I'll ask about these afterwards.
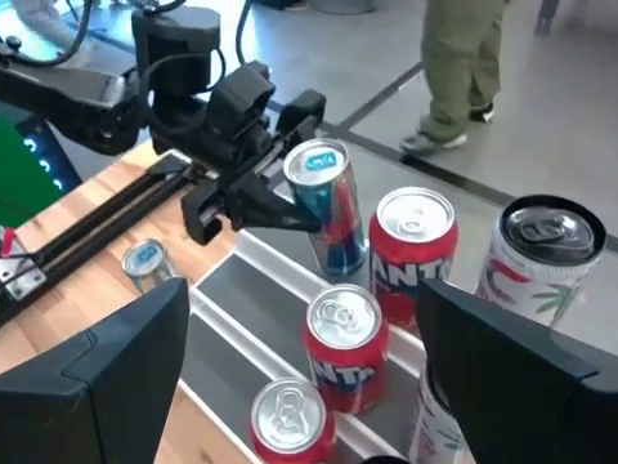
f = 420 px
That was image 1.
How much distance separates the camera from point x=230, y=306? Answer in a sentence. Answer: Point x=230, y=306 sits 18.5 inches from the camera.
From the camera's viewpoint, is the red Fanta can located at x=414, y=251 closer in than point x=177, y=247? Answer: Yep.
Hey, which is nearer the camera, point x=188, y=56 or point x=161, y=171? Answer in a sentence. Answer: Between point x=188, y=56 and point x=161, y=171, the one more in the foreground is point x=188, y=56.
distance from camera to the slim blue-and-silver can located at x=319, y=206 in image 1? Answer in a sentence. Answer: The camera is separated from the slim blue-and-silver can located at x=319, y=206 in image 1 by 13.1 inches.
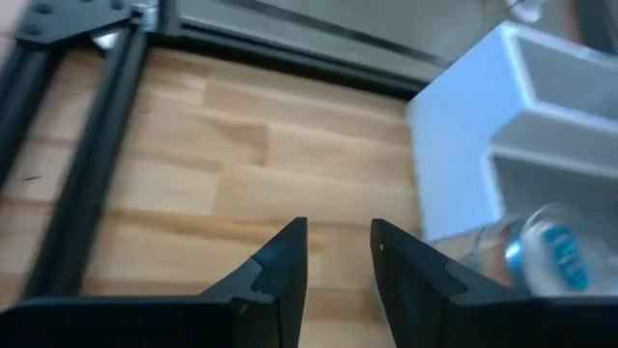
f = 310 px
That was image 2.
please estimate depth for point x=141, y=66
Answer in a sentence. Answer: From the viewpoint of this photo, point x=141, y=66 is 9.5 inches away.
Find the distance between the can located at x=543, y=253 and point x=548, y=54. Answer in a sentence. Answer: As the crow flies, the can located at x=543, y=253 to point x=548, y=54 is 6.9 inches.
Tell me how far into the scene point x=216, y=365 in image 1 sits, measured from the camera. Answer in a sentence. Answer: The image puts point x=216, y=365 in image 1 at a depth of 18.3 inches.
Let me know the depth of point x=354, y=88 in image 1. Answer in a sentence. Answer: Along the camera's viewing axis, point x=354, y=88 in image 1 is 95.0 inches out.
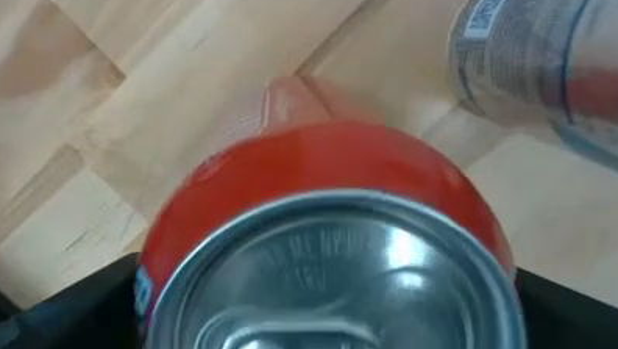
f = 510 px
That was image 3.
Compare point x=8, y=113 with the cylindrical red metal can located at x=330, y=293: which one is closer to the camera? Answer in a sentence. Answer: The nearer to the camera, of point x=8, y=113 and the cylindrical red metal can located at x=330, y=293, is the cylindrical red metal can located at x=330, y=293.
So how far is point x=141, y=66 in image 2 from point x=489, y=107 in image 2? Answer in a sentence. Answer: Going straight from point x=141, y=66 in image 2 to point x=489, y=107 in image 2 covers 10.2 inches.
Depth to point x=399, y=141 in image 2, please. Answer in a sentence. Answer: The estimated depth of point x=399, y=141 in image 2 from the camera is 11.7 inches.
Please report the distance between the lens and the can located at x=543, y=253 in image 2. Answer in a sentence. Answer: The z-distance from the camera to the can located at x=543, y=253 in image 2 is 4.8 inches.
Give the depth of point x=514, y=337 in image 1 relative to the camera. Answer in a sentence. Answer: The range from the camera to point x=514, y=337 in image 1 is 3.0 inches.
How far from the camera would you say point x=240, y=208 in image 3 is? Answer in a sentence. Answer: The distance between the lens and point x=240, y=208 in image 3 is 2.8 inches.
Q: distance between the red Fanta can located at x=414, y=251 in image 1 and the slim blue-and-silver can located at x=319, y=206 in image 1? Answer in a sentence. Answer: Between the red Fanta can located at x=414, y=251 in image 1 and the slim blue-and-silver can located at x=319, y=206 in image 1, the distance is 3.1 inches.
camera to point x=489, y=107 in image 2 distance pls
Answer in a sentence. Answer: Point x=489, y=107 in image 2 lies at roughly 8.5 inches from the camera.
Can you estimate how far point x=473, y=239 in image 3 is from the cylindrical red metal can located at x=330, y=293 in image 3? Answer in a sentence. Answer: The Euclidean distance from the cylindrical red metal can located at x=330, y=293 in image 3 to point x=473, y=239 in image 3 measures 0.8 inches.
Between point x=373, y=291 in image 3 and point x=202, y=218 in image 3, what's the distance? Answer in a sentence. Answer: Point x=202, y=218 in image 3 lies at a distance from point x=373, y=291 in image 3 of about 1.1 inches.
